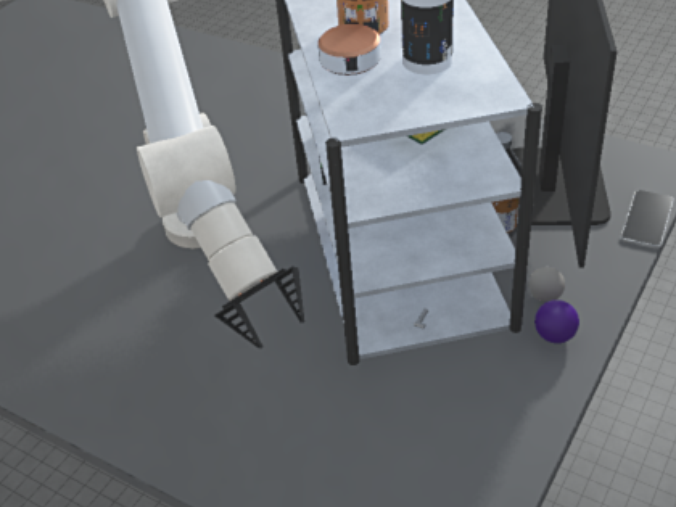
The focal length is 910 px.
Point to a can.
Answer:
(350, 49)

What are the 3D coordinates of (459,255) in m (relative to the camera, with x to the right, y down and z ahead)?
(0.181, 0.002, 1.357)

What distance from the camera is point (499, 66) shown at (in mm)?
1228

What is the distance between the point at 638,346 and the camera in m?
2.46

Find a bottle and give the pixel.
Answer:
[427,12]

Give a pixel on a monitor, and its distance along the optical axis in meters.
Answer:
[573,86], 1.446 meters

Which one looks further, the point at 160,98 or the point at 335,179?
the point at 160,98

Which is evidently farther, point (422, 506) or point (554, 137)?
point (554, 137)

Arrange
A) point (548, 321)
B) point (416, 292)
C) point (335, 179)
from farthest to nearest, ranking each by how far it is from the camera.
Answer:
point (416, 292) > point (548, 321) > point (335, 179)

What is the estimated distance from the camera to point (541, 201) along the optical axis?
1638mm

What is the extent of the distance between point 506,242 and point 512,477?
34.6cm

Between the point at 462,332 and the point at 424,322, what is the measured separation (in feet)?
0.21

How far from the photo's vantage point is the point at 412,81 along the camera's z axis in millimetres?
1217

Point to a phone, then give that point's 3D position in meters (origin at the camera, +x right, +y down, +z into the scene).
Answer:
(647, 219), at (0.539, -0.059, 1.586)

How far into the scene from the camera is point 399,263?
1354 mm

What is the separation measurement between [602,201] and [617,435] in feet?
2.83

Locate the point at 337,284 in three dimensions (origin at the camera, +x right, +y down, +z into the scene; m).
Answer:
(-0.001, 0.051, 1.523)

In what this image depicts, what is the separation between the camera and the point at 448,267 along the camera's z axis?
1339 mm

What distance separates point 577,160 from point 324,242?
454 mm

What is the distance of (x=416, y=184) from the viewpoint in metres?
1.27

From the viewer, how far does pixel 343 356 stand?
1420 mm
